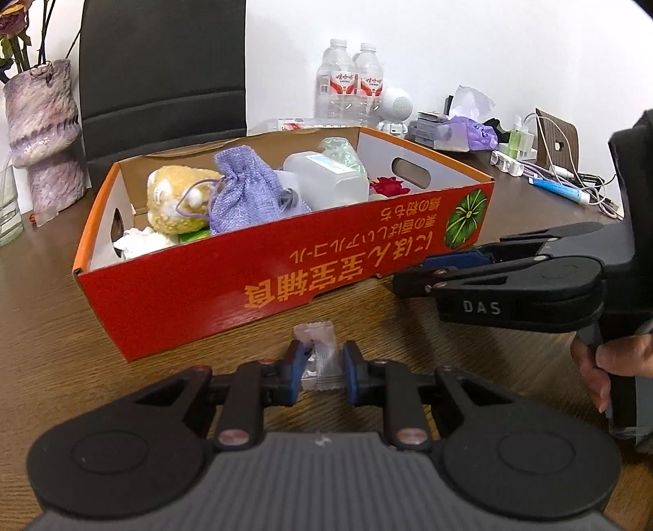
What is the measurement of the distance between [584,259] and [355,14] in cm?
64.8

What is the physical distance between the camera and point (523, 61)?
0.703 m

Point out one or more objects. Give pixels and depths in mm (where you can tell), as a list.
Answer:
- clear candy wrapper (320, 355)
- red cardboard box (285, 281): 185 mm
- wooden tabletop (49, 310)

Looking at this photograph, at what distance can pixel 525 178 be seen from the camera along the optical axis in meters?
0.546

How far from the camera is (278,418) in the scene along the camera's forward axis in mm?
142

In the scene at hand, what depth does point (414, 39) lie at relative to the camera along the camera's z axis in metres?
0.547

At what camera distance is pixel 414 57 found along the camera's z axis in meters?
0.579

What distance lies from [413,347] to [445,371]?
0.094 m

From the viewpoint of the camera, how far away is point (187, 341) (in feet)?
0.571

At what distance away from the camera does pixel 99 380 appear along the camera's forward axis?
0.143 metres

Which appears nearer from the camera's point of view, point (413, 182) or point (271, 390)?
point (271, 390)

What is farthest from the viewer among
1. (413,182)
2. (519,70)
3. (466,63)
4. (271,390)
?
(519,70)

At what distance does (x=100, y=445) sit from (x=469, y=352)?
0.651 ft

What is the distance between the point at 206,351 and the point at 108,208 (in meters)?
0.147

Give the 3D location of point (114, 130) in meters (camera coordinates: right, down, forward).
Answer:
(-0.301, -0.206, 0.324)

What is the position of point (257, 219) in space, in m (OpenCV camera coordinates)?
(-0.050, -0.041, 0.224)

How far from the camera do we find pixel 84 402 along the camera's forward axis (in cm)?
12.9

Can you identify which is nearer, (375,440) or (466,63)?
(375,440)
